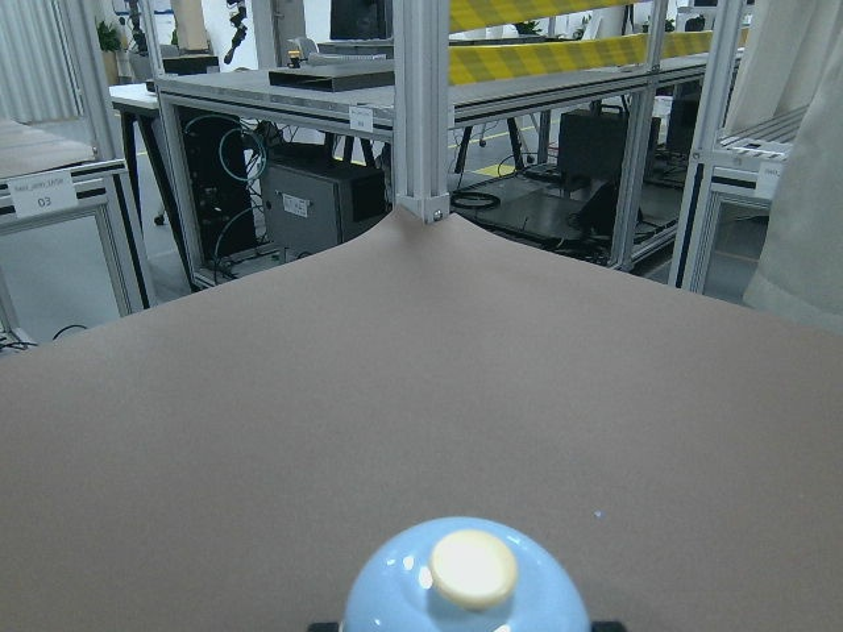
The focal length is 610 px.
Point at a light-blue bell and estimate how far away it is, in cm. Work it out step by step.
Position in the image: (469, 579)
Opposite edges: (360, 574), (567, 574)
Size in the image = 567 - 360 = 207 px
Actual size ≈ 5.3 cm
Distance = focal length * actual size / size in the image = 610 * 5.3 / 207 = 15.6 cm
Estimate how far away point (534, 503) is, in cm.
23.6
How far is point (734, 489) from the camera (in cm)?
24.0
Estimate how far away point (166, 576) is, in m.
0.208
